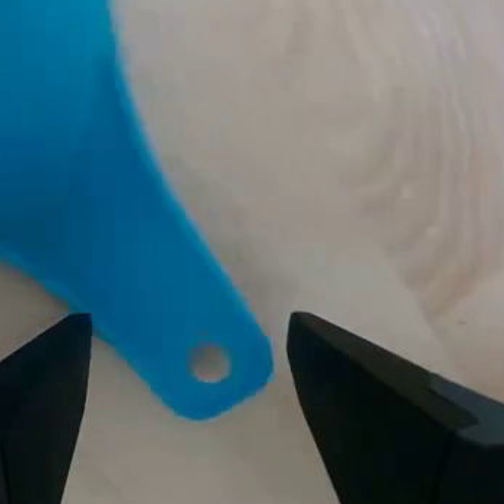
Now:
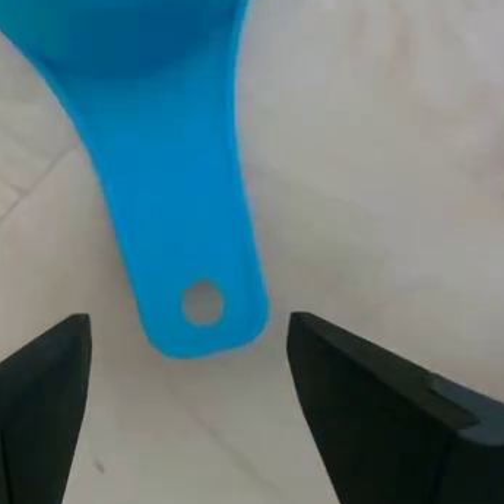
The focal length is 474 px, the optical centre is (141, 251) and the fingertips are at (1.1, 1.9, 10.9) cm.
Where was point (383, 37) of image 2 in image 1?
[279, 29]
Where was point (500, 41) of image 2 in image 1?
[382, 56]
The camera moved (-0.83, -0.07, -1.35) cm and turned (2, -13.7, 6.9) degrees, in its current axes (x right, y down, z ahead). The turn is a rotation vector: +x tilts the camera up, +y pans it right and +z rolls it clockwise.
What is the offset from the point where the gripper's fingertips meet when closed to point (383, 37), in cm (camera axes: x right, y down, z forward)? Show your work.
Same point in image 1: (279, 29)
Lens distortion: small
With the camera's turn undone = (279, 29) rotated by (-2, 13.7, -6.9) degrees = (379, 5)
Shift in y = 5 − 37 = -32 px
Pixels from centre = 5 − 251 = -246 px
Depth = (focal length × move down − pixels from centre × move ahead) / shift = (474 × (-0.07) − (-246) × (-1.35)) / (-32) = (-33.18 − 332.1) / (-32) = -365.28 / (-32) = 11.4 cm
Right of the camera = (x − centre x) × depth / focal length = (383 − 141) × 11.4 / 474 = 5.8 cm
Down from the camera = (y − centre y) × depth / focal length = (37 − 251) × 11.4 / 474 = -5.1 cm
From the fingertips = (right, down, depth) − fingertips = (5.8, -5.1, 11.4) − (1.1, 1.9, 10.9) = (4.7, -7.0, 0.5) cm
Between the fingers? no
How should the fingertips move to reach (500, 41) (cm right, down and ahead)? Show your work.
Same point in image 1: (382, 56)
Lens distortion: small
With the camera's turn undone = (382, 56) rotated by (-2, 13.7, -6.9) degrees = (511, 6)
Shift in y = 6 − 41 = -35 px
Pixels from centre = 6 − 251 = -245 px
Depth = (focal length × move down − pixels from centre × move ahead) / shift = (474 × (-0.07) − (-245) × (-1.35)) / (-35) = (-33.18 − 330.75) / (-35) = -363.93 / (-35) = 10.4 cm
Right of the camera ≈ 8.0 cm
Down from the camera ≈ -4.7 cm
From the fingertips = (right, down, depth) − fingertips = (8.0, -4.7, 10.4) − (1.1, 1.9, 10.9) = (6.9, -6.6, -0.5) cm
Between the fingers? no
